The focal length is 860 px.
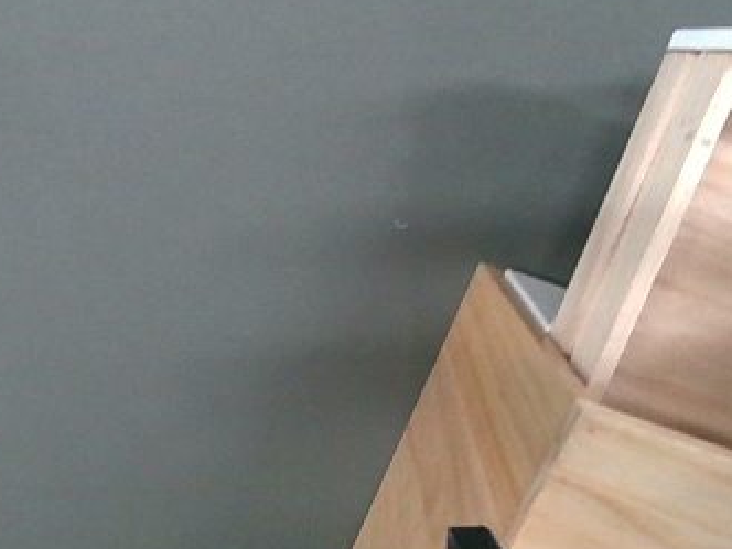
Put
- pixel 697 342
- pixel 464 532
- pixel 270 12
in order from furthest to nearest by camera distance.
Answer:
pixel 270 12 → pixel 697 342 → pixel 464 532

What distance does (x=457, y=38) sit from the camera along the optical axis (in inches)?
20.33

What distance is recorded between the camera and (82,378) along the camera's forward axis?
0.566m

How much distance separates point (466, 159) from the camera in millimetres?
539

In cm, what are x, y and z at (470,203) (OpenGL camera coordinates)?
(6.4, 4.4, -54.7)

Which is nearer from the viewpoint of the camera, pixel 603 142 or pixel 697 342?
pixel 697 342

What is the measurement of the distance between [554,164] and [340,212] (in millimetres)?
134

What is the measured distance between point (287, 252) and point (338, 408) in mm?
116

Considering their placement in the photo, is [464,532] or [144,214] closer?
[464,532]

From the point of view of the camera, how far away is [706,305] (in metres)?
0.464

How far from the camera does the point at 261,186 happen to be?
1.755ft

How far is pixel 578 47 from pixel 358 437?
0.288 meters

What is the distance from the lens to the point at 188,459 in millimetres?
590

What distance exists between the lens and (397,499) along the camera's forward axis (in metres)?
0.554

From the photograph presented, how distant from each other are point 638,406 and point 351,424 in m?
0.194

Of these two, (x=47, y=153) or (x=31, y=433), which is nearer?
(x=47, y=153)

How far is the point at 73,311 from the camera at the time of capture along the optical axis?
1.810ft

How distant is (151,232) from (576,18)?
0.289 m

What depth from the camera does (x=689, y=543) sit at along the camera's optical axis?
37.8cm

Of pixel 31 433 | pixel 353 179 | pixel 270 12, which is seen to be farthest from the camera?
pixel 31 433

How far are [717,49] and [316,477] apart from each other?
1.217ft

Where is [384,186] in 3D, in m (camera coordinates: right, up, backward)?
(0.010, 0.055, -0.541)

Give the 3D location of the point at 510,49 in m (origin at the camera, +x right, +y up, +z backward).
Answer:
(0.084, 0.134, -0.521)
